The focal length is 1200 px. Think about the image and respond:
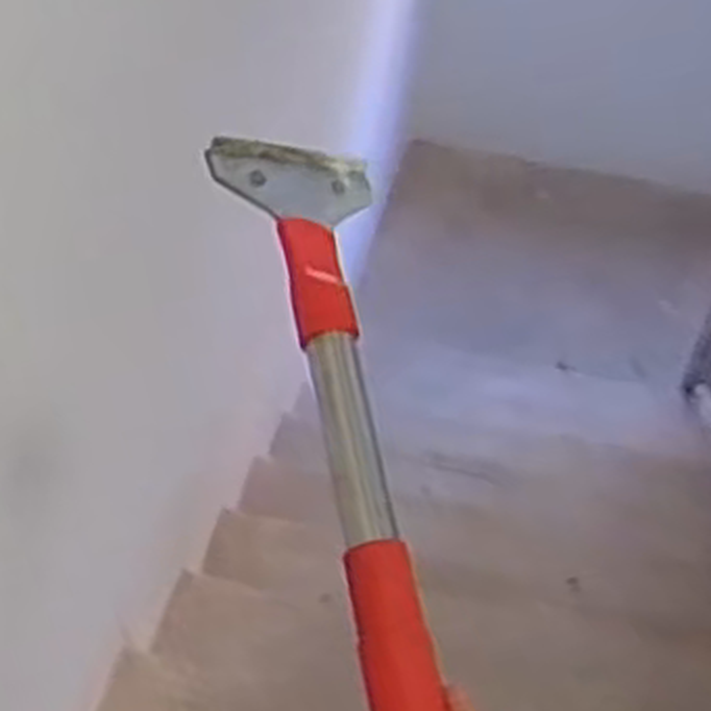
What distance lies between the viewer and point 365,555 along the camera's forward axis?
1.534 feet

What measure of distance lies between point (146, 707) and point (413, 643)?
126.7 cm

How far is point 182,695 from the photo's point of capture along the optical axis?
1.644 meters

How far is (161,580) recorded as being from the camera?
1.833 metres

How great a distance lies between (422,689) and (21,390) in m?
1.182

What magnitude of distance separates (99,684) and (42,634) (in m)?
0.149

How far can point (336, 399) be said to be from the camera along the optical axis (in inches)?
19.80

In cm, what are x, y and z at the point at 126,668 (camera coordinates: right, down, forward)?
(-33.2, 45.4, 169.7)

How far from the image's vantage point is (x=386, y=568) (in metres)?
0.465

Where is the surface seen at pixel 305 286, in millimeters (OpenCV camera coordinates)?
(-23, -30, 530)

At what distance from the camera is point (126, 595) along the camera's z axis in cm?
171.4

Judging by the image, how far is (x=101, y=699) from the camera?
1608 mm

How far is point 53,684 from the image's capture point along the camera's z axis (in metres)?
1.502

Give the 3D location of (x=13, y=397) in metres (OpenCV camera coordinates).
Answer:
(-0.451, 0.056, 1.532)

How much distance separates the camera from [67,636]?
156.0 centimetres
